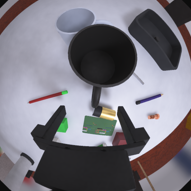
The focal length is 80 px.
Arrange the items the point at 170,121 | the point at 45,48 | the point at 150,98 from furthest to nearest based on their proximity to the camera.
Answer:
the point at 170,121, the point at 150,98, the point at 45,48

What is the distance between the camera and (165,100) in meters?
0.203

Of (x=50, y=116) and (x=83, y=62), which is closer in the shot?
(x=83, y=62)

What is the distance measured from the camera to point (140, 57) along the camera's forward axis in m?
0.177

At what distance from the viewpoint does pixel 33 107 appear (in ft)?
0.601

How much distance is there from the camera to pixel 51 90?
179mm

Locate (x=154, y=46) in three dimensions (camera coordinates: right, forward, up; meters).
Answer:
(0.151, 0.136, 0.124)

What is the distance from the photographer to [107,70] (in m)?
0.175

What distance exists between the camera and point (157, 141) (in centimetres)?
23.6

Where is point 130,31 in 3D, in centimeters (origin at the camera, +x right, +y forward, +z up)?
(9.8, 15.5, 17.5)

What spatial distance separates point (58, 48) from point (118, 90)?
0.184m

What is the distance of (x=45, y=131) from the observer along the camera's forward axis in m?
0.076

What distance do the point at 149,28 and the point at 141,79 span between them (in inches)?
7.83

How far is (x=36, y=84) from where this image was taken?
17.3 centimetres

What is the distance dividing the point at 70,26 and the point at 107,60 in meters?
0.118

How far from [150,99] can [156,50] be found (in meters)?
0.137

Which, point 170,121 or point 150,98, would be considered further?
point 170,121
